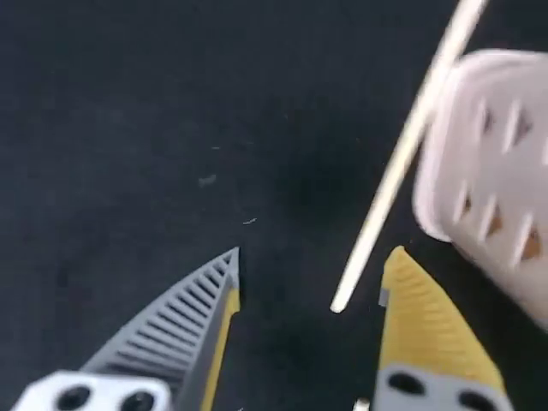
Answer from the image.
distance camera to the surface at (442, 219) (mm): 153
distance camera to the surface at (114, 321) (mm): 171
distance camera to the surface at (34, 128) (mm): 150
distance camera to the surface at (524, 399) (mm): 187
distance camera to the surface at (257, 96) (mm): 150
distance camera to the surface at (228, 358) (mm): 177
